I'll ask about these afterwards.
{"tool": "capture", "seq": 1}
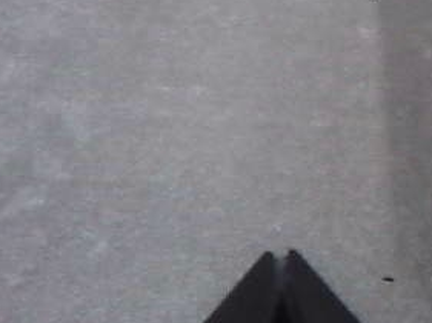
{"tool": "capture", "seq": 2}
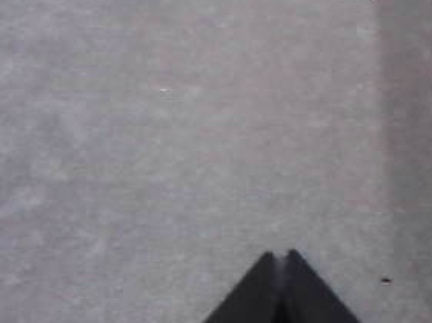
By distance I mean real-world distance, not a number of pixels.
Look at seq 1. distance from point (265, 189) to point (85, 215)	7.7 centimeters
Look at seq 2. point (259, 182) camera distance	31.4 centimeters
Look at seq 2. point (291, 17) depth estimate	43.2 centimeters
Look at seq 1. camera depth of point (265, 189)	31.0 centimeters
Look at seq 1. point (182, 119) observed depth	35.4 centimeters
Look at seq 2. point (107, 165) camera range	32.9 centimeters
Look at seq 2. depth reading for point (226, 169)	32.2 centimeters
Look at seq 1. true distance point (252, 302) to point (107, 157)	24.0 centimeters
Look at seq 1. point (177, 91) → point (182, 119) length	2.6 centimeters
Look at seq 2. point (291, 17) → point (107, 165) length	16.9 centimeters
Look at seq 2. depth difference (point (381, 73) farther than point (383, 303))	11.9 centimeters
